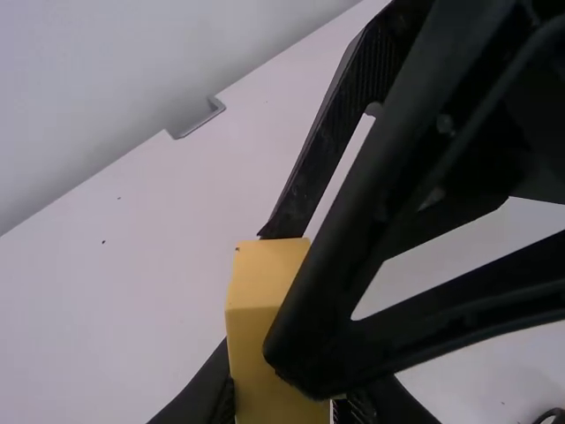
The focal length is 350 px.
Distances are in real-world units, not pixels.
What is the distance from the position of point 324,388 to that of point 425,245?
210 millimetres

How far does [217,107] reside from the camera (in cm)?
37.9

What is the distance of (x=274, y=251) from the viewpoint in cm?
8.4

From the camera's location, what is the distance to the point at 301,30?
16.91 inches

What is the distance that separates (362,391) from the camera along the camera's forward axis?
6.0 cm

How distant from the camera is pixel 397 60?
0.306 feet

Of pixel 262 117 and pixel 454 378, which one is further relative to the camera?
pixel 262 117

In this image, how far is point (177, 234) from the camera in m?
0.30

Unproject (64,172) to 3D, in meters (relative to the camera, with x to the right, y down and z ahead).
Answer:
(-0.239, -0.045, 0.362)

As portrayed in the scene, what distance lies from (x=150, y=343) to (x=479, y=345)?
0.22 meters

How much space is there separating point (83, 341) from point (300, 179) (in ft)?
0.84

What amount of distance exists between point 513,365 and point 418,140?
0.707 feet

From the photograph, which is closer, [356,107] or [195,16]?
[356,107]

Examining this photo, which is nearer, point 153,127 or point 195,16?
point 195,16

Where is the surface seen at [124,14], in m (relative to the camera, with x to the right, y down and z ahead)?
(-0.150, -0.181, 0.307)

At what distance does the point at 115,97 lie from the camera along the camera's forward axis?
0.35 m

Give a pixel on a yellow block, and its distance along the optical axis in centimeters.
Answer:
[257, 309], 6.1 centimeters

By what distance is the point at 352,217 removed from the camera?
0.05 m
